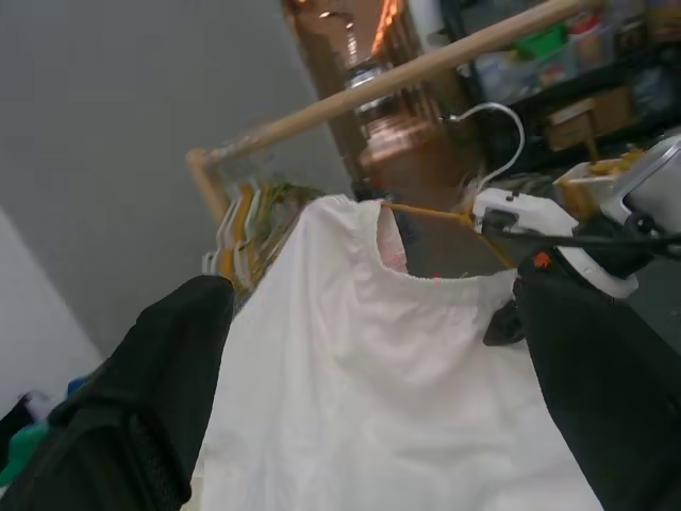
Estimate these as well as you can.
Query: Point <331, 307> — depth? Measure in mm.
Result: Maybe 379mm.
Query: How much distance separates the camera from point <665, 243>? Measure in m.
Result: Approximately 0.246m.
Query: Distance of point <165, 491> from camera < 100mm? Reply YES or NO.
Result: YES.
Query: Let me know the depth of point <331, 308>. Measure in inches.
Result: Point <331, 308> sits about 14.9in away.
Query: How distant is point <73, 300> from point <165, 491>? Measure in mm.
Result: About 938mm.
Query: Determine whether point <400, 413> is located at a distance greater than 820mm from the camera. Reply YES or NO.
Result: NO.
